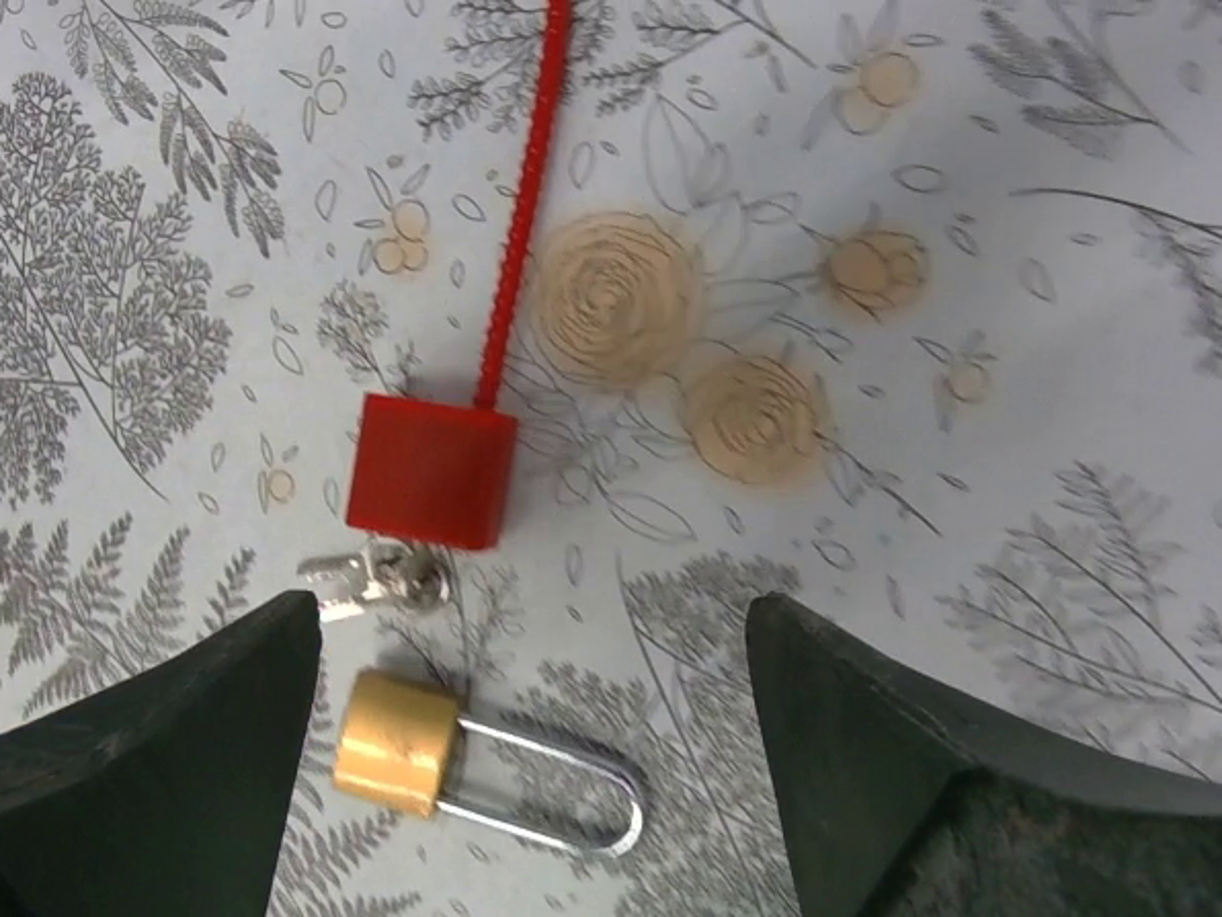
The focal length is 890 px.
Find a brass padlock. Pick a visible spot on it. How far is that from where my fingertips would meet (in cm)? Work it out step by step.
Where the fingertips would meet: at (532, 611), depth ≈ 14.9 cm
Brass padlock: at (404, 723), depth ≈ 20.5 cm
Ahead = object depth − fingertip depth = 20.5 − 14.9 = 5.6 cm
Right of the fingertips ≈ -3.0 cm
Down from the fingertips ≈ 3.3 cm
Total distance = √(ahead² + right² + down²) = √(5.6² + (-3.0)² + 3.3²) = 7.2 cm
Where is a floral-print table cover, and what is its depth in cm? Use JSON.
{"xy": [954, 349], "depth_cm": 18.0}
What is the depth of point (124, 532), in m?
0.234
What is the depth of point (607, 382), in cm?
19.9
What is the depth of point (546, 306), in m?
0.201
